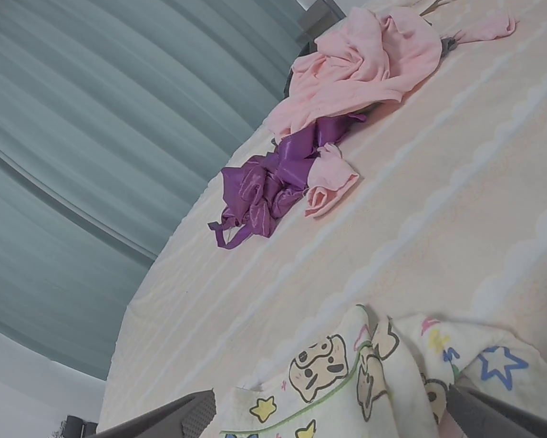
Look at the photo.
| point (459, 222) z-depth | 13.4 centimetres |
| depth reading for point (174, 98) | 130.3 centimetres |
| point (269, 182) camera distance | 34.0 centimetres |
